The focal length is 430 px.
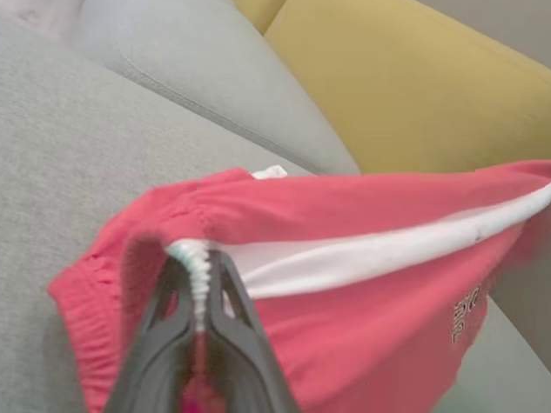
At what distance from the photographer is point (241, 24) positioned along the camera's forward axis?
126.1 centimetres

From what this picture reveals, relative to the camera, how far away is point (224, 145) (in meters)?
0.412

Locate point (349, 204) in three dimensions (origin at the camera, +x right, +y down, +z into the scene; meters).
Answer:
(0.025, 0.000, 0.153)

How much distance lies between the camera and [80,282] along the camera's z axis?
0.165 m

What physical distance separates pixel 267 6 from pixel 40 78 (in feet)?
5.205

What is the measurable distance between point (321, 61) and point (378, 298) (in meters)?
1.212

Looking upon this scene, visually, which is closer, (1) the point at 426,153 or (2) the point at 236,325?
(2) the point at 236,325

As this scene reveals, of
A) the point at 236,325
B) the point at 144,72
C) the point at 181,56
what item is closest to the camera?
the point at 236,325

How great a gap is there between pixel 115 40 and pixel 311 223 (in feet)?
1.945

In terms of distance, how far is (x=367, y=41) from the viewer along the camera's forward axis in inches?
44.55

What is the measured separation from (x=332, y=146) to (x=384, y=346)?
727 mm

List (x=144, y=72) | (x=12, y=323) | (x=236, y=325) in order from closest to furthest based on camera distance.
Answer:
(x=236, y=325), (x=12, y=323), (x=144, y=72)

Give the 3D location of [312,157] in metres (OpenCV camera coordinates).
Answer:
(0.061, -0.082, 0.754)

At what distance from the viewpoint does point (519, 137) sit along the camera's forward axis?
2.552 feet

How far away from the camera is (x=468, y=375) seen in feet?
1.253

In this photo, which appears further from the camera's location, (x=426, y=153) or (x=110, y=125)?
(x=426, y=153)

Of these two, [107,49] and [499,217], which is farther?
[107,49]

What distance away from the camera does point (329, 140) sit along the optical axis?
873mm

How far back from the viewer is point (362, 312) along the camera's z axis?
0.142 meters

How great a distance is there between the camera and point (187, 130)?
1.255 ft

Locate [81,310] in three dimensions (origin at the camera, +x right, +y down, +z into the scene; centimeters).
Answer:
(-7.6, 4.1, 15.6)

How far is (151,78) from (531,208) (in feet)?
1.621

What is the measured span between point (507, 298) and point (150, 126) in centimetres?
87.7
